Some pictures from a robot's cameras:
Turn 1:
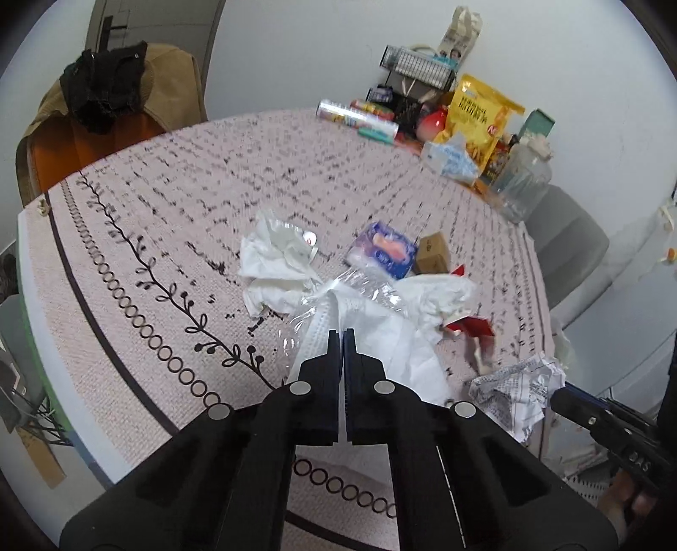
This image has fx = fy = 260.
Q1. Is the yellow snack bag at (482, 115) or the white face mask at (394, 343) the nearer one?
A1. the white face mask

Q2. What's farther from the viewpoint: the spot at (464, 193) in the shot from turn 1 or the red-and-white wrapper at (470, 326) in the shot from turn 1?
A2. the spot at (464, 193) in the shot from turn 1

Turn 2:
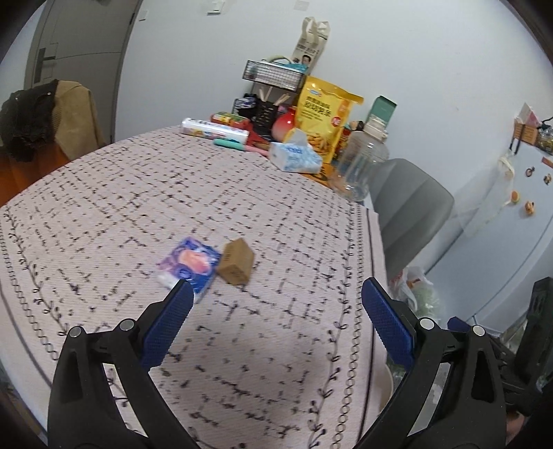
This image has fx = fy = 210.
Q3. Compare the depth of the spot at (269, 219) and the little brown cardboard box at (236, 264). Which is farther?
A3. the spot at (269, 219)

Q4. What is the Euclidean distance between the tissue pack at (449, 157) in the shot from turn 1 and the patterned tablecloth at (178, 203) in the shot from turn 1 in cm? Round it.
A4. 52 centimeters

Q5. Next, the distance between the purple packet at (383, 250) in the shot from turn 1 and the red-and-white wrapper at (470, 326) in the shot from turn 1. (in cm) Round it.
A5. 10 centimeters

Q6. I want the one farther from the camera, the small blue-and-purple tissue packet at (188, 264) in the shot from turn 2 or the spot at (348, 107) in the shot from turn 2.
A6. the spot at (348, 107) in the shot from turn 2

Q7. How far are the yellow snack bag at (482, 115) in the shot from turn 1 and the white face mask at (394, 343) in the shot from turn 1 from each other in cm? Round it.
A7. 74 centimeters

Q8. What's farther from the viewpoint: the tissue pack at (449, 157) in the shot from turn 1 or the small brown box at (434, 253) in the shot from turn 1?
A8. the tissue pack

